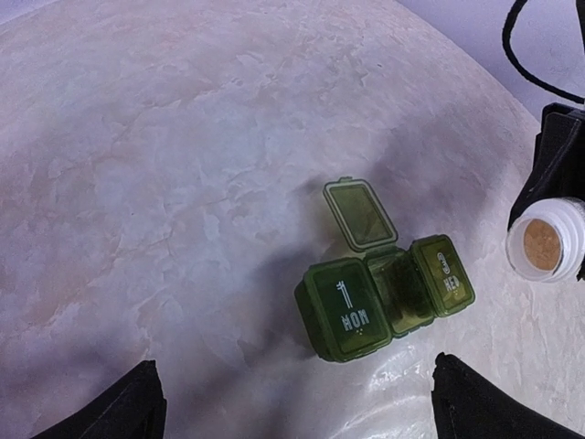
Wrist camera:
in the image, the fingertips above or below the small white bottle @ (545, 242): Below.
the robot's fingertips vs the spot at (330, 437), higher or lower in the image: Higher.
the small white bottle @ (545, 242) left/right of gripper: Right.
